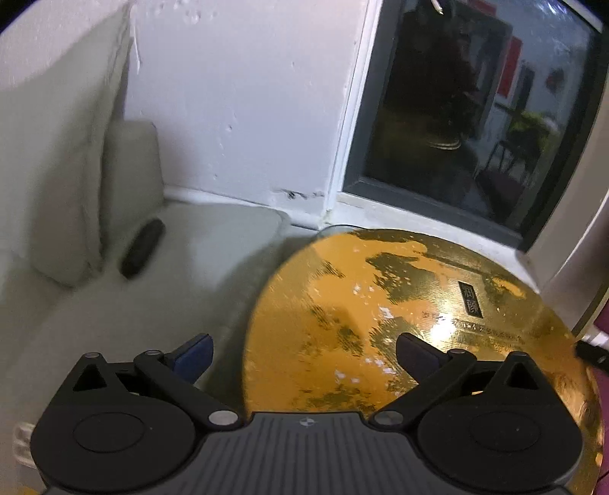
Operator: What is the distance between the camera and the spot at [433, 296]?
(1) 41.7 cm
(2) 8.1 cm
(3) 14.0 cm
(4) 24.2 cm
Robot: 4
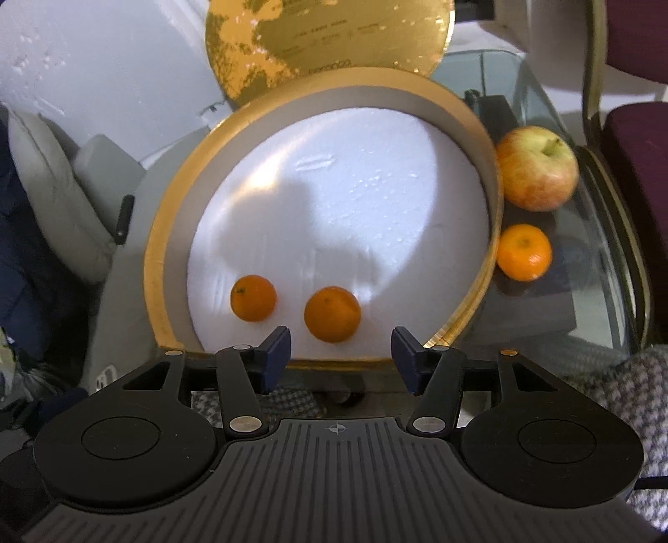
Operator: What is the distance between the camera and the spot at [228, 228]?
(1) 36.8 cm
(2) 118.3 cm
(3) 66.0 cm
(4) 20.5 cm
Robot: 1
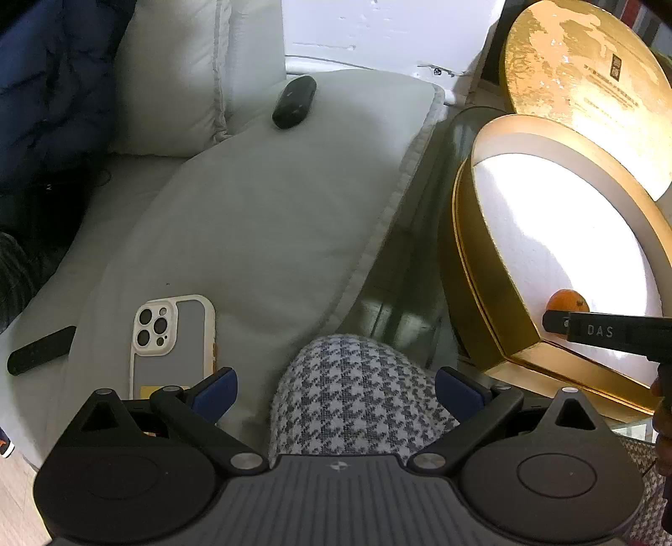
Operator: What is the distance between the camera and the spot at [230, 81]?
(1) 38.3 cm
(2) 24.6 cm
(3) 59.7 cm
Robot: 1
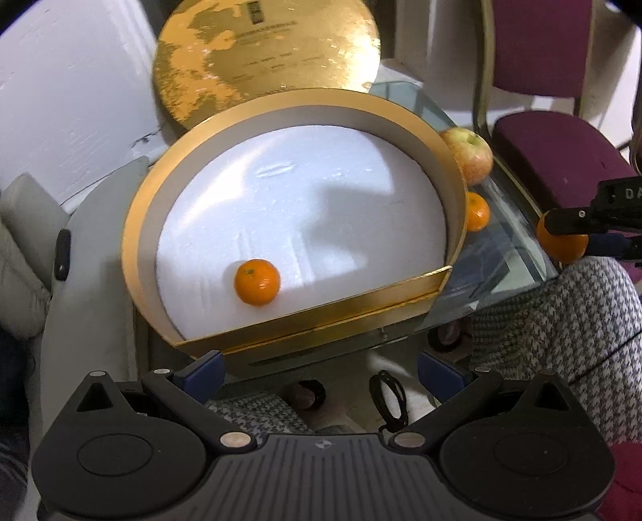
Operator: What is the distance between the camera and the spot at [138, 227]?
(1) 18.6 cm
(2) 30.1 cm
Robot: 2
